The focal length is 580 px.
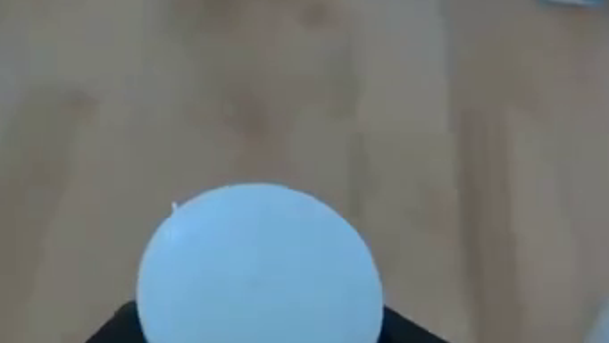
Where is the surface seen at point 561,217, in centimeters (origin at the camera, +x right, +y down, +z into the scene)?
(11.4, 2.2, 28.4)

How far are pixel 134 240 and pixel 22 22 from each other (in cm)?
17.3

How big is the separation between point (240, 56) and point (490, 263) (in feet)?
0.557

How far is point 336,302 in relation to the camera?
89 millimetres

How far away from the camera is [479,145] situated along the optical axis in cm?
30.5

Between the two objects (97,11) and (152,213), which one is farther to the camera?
(97,11)

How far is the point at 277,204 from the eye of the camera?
0.320 feet

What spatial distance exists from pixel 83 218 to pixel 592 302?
0.739 ft

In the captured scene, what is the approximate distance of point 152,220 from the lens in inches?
10.35

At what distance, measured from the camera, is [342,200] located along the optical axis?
27.9 cm

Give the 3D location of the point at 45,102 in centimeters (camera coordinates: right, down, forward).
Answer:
(-14.0, -3.8, 30.0)

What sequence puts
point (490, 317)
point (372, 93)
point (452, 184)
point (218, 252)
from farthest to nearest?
point (372, 93) → point (452, 184) → point (490, 317) → point (218, 252)

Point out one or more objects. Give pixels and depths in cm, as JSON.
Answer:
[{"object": "cap", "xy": [258, 297], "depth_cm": 8.7}]

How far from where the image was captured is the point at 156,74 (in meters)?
0.318

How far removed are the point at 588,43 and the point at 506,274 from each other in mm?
159

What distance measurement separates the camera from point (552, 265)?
26.9cm

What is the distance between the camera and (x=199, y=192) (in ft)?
0.901

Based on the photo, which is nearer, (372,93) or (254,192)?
(254,192)
